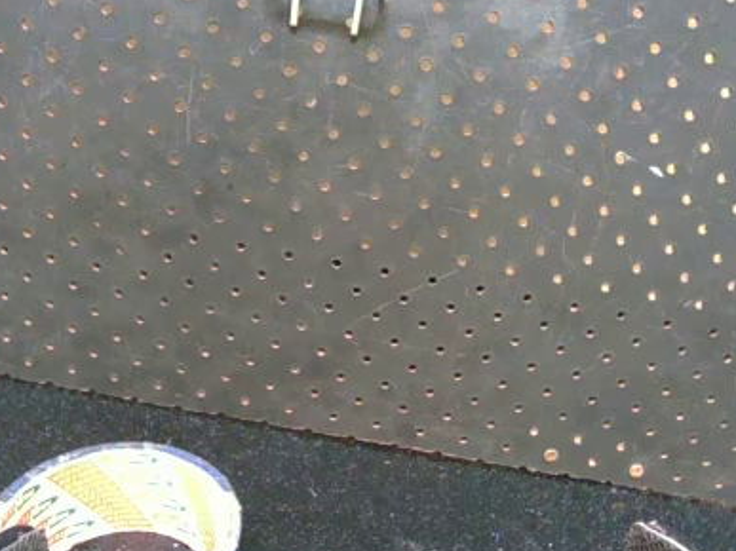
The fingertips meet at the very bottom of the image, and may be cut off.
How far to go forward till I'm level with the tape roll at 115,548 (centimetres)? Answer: Around 11.8 centimetres.
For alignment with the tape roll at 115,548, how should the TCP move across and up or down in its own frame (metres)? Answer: 0.099 metres to the left; 0.129 metres down.
